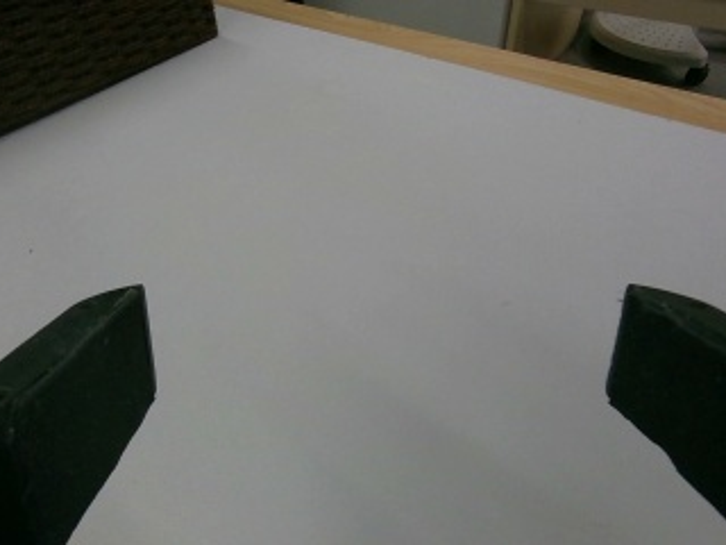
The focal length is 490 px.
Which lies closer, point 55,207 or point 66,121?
point 55,207

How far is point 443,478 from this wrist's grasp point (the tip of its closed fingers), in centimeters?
10.8

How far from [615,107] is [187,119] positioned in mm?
328

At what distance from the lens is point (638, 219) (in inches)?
11.25

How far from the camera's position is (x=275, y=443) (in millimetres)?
200

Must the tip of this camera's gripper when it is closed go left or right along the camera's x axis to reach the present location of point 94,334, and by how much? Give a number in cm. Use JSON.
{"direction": "left", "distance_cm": 4.2}

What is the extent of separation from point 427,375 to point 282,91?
0.968 feet

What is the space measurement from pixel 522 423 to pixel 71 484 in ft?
0.576

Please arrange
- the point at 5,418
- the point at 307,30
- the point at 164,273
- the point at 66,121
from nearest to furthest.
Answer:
the point at 5,418 → the point at 164,273 → the point at 66,121 → the point at 307,30

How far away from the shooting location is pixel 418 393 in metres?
0.214

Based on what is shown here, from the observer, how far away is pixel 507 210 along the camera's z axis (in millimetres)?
296

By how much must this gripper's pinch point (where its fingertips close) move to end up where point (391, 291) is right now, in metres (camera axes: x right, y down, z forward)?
(0.012, 0.003, 0.143)

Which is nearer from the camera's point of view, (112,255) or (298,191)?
(112,255)

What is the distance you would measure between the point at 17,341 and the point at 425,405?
0.206 meters

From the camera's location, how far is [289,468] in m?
0.193

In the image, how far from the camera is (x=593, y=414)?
205 millimetres

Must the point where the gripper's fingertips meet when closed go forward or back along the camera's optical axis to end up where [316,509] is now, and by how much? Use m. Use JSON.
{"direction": "forward", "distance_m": 0.069}

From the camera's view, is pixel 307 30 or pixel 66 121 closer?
pixel 66 121

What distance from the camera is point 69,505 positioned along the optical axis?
6.5cm

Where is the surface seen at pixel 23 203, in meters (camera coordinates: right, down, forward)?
(-0.232, -0.047, 0.323)

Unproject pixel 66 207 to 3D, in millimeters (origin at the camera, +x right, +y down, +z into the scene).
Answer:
(-197, -43, 317)

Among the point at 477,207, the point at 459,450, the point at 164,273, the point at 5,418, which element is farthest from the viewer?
the point at 477,207

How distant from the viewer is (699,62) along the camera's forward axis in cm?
152.5

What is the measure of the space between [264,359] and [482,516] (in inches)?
4.42

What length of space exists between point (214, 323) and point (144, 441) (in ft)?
0.213

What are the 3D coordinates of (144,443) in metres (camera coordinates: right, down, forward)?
(-0.092, 0.072, 0.202)

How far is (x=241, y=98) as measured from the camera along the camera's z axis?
0.410m
